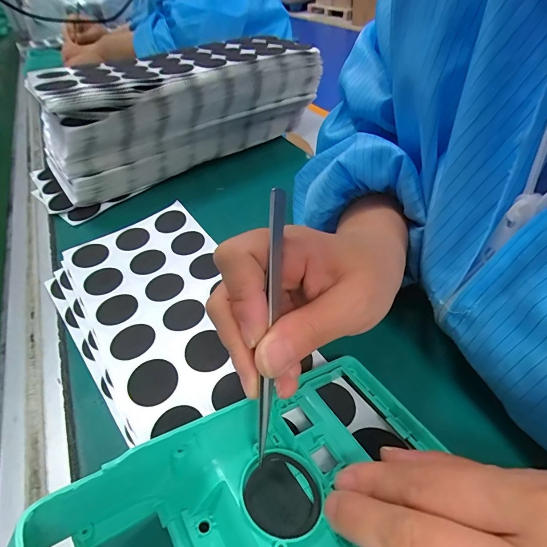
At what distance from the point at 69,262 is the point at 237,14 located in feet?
1.868

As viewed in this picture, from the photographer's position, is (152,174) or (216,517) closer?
(216,517)

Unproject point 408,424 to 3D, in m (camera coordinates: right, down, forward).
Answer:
(0.073, 0.081, 0.187)

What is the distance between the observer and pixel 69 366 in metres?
0.234

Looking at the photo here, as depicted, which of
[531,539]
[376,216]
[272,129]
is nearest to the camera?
[531,539]

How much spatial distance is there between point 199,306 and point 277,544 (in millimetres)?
154

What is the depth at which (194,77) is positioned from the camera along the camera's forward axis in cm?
34.3

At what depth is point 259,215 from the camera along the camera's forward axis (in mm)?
353

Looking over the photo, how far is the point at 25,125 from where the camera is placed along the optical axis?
0.598 metres

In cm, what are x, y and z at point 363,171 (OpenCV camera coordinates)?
(5.7, -6.5, 22.0)

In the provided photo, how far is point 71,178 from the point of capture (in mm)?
336

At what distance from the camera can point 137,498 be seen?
0.528 feet

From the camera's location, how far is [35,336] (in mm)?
253

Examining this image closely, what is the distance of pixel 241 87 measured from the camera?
378 mm

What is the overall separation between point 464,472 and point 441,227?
111 mm

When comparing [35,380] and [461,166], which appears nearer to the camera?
[461,166]

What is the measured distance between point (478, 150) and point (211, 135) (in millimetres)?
306

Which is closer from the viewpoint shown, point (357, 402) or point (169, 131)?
point (357, 402)

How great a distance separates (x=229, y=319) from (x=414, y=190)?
0.456 ft

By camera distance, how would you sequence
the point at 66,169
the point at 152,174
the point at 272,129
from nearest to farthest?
the point at 66,169 → the point at 152,174 → the point at 272,129

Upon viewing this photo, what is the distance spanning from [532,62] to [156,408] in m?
0.248

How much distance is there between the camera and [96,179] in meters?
0.346

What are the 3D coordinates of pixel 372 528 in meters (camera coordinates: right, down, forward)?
(0.034, 0.087, 0.118)
